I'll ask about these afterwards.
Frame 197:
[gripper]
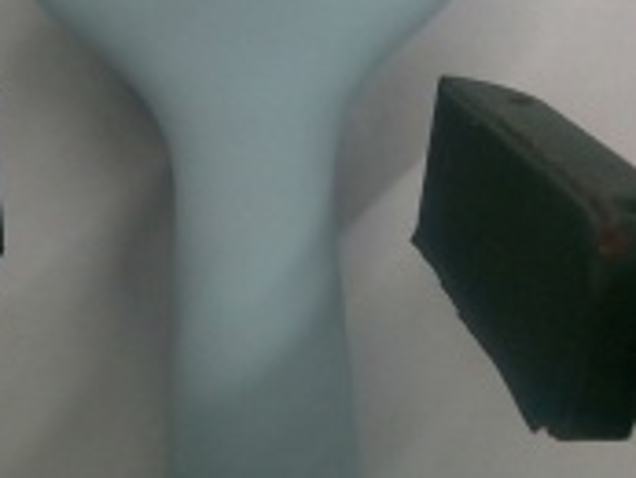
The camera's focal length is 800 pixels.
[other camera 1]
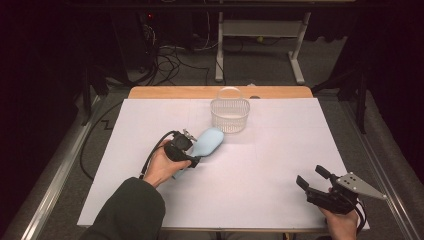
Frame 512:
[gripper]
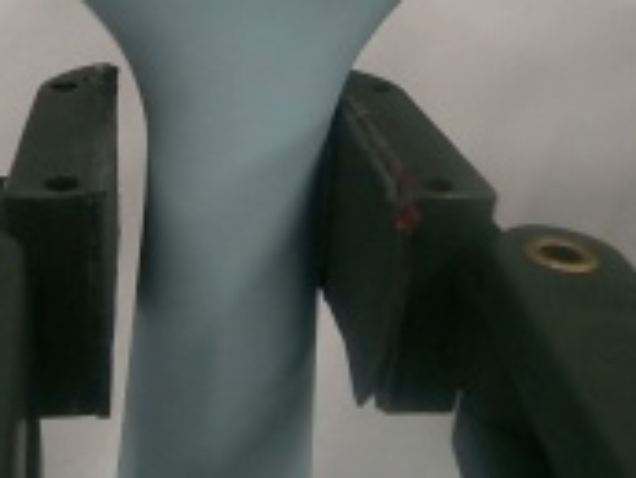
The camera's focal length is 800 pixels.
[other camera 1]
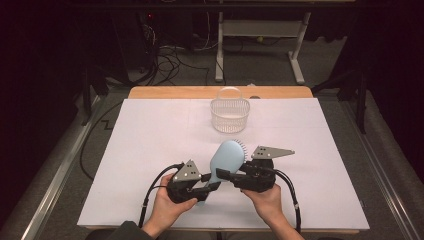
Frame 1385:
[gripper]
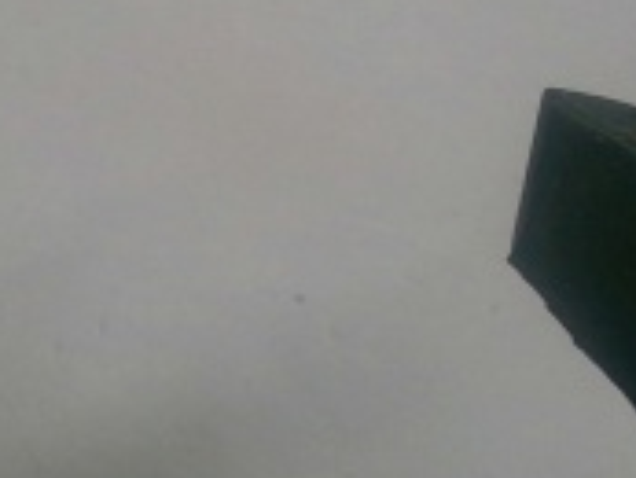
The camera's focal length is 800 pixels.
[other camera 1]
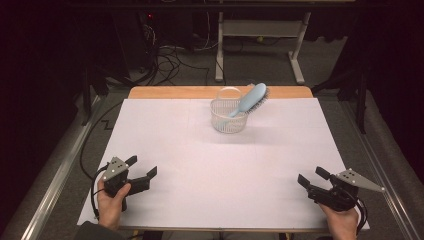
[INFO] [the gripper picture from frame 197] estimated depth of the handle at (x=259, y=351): 8.8 centimeters
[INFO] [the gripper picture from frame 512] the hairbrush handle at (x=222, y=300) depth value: 8.6 centimeters
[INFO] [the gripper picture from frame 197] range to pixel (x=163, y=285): 12.5 centimeters
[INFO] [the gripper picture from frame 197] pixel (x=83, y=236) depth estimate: 12.4 centimeters
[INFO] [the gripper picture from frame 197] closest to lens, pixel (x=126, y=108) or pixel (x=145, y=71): pixel (x=145, y=71)
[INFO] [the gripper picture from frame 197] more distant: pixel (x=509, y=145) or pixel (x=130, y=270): pixel (x=130, y=270)
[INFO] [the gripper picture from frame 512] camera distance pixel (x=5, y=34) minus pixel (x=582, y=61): -6.1 centimeters
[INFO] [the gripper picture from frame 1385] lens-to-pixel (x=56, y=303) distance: 15.9 centimeters
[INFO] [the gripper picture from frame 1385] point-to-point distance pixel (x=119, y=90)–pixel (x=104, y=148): 2.3 centimeters
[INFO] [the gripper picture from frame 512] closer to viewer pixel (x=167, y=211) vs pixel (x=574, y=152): pixel (x=167, y=211)
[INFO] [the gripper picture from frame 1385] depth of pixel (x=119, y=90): 20.6 centimeters
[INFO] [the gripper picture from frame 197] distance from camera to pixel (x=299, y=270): 9.0 centimeters
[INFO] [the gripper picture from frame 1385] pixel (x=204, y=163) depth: 19.4 centimeters
